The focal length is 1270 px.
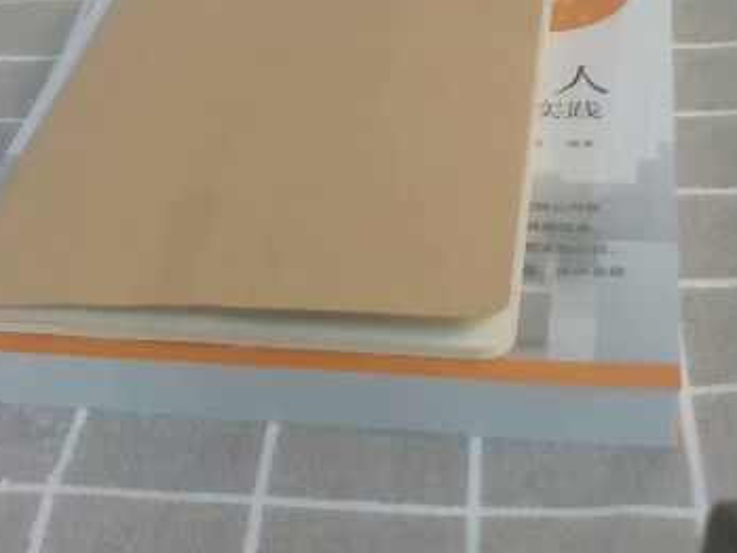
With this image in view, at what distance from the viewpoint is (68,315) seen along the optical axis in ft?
0.987

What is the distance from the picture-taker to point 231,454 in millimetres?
292

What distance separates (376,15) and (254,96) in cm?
5.1

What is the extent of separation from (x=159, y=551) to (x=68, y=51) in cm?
19.0

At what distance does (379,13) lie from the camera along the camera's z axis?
1.269 feet

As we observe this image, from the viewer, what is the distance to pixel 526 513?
0.899ft

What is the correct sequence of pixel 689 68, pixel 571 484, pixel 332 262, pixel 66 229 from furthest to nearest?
pixel 689 68
pixel 66 229
pixel 332 262
pixel 571 484

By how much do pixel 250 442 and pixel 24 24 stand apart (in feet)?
0.752

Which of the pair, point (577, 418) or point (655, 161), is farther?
point (655, 161)

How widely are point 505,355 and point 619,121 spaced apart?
0.328 feet

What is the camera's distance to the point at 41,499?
0.285 m

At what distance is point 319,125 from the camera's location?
34.4 centimetres

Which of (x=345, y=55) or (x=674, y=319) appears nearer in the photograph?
(x=674, y=319)

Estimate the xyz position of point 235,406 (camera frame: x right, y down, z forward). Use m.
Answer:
(-0.031, 0.031, 0.299)

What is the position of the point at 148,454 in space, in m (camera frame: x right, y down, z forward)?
(-0.051, 0.042, 0.293)

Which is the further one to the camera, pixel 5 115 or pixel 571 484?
pixel 5 115

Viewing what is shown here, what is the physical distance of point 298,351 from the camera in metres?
0.293

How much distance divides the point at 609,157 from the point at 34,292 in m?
0.154

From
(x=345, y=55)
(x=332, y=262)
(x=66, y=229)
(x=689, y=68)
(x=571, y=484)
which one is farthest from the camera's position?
(x=689, y=68)

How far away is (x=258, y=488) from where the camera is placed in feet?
0.930

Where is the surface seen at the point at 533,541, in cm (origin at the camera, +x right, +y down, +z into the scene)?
(3.5, 5.6, 26.8)

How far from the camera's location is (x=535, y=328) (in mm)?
296

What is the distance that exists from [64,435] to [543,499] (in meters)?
0.113
